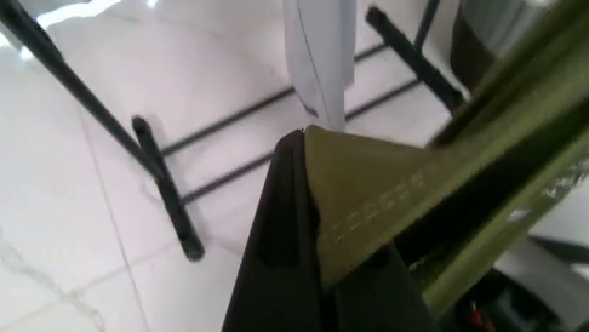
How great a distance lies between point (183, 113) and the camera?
3.379ft

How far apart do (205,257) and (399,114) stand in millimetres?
581

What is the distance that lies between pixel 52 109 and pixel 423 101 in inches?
39.03

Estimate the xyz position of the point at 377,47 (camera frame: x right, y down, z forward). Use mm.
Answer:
(228, -326, 1094)

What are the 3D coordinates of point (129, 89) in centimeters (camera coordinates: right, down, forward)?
(-45.9, -21.4, 106.5)

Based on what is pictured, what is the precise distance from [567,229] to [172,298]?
853 mm

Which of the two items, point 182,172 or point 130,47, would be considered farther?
point 130,47

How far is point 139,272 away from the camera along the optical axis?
85.2 cm

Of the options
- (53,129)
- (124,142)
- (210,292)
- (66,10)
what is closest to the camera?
(124,142)

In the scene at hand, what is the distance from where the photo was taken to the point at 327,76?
20.74 inches

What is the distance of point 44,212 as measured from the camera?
91.6 cm

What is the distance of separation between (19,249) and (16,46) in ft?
2.07

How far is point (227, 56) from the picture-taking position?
110.5 cm

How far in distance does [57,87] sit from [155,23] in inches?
13.39

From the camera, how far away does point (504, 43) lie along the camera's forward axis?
32.79 inches

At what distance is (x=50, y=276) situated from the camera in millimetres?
851

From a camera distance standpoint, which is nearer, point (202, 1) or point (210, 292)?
point (210, 292)

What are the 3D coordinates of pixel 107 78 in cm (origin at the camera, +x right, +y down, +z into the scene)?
(-53.1, -24.9, 108.3)

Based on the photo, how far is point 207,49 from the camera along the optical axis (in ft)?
3.67

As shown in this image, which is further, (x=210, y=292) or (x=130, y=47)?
(x=130, y=47)

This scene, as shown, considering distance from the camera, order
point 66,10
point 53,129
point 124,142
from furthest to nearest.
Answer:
point 66,10 > point 53,129 > point 124,142

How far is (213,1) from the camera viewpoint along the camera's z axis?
3.923 feet

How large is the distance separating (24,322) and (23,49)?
783mm
